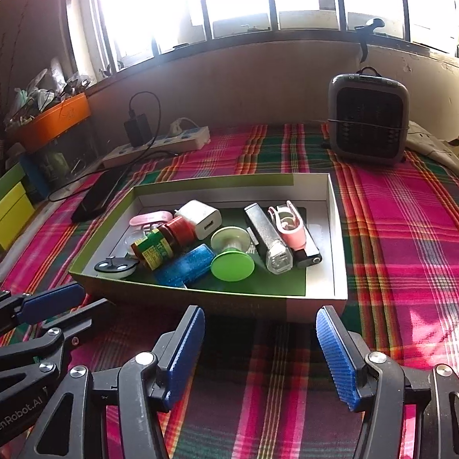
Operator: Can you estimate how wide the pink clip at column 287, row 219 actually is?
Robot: Approximately 0.9 in.
